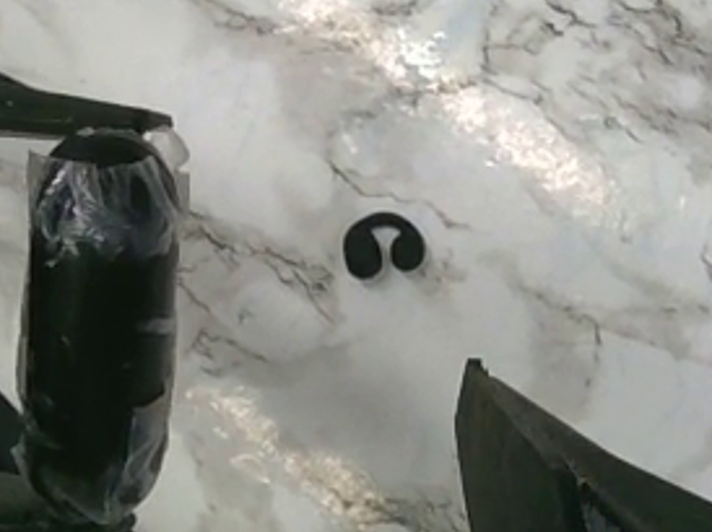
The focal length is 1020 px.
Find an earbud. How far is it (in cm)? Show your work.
Position in the image: (362, 255)
Edges: (345, 251), (421, 237)
Size in pixels = sqrt((421 - 345)^2 + (251 - 237)^2) = 77 px
Physical size ≈ 2.6 cm
Distance from the camera = focal length * physical size / size in pixels = 1020 * 2.6 / 77 = 34.4 cm
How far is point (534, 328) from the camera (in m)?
0.328
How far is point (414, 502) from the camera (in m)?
0.336
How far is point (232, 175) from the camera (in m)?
0.370
